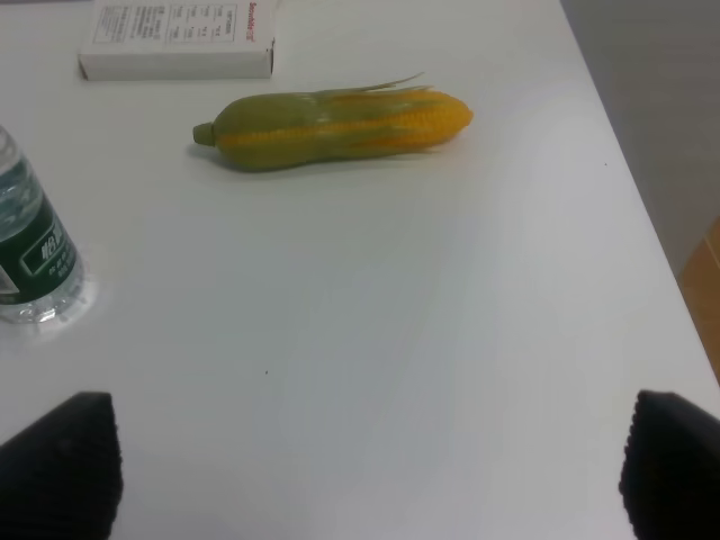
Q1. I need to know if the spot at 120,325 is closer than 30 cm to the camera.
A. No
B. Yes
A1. A.

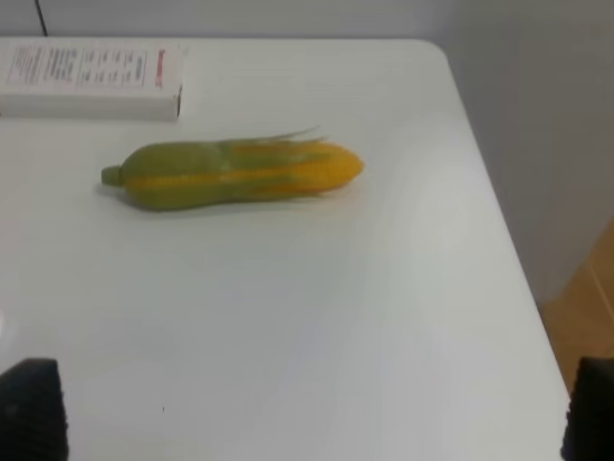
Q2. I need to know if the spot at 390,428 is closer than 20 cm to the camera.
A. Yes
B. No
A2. B.

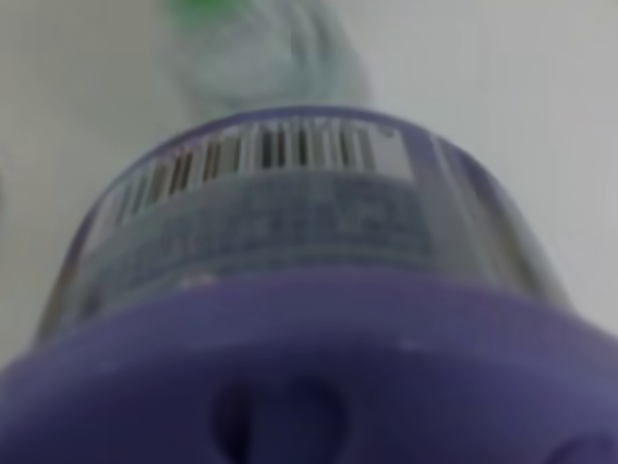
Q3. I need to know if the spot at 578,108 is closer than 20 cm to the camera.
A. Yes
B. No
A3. B.

